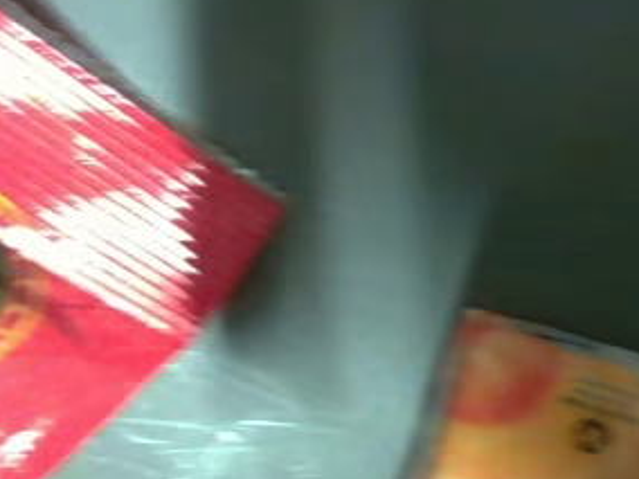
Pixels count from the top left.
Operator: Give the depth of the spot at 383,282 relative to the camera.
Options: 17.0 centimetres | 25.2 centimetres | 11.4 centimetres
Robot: 11.4 centimetres
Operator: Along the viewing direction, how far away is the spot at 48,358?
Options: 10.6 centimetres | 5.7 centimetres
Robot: 10.6 centimetres
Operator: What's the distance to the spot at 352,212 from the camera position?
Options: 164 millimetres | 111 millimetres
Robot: 111 millimetres
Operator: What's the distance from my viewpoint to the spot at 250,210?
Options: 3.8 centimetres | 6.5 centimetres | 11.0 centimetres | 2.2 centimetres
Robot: 11.0 centimetres
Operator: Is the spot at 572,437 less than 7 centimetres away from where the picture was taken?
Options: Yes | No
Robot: No
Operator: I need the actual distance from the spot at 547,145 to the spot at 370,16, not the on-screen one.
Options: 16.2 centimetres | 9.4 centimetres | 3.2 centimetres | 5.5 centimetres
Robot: 3.2 centimetres
